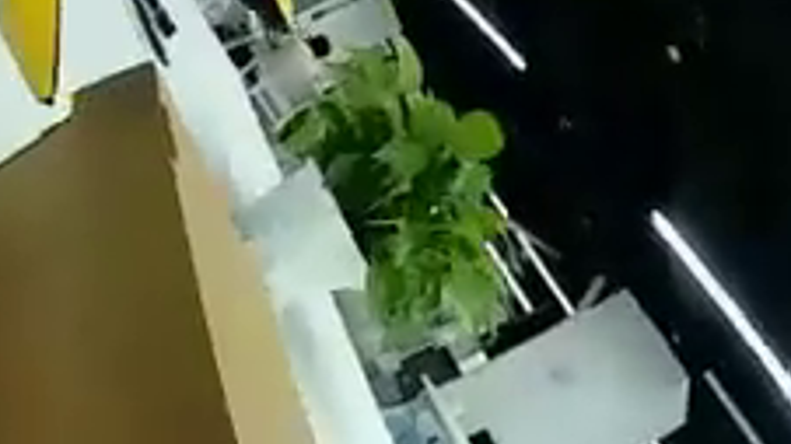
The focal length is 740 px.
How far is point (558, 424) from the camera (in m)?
5.030
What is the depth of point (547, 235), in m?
4.964
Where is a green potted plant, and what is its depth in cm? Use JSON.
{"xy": [404, 162], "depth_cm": 79.4}
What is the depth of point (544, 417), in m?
5.067
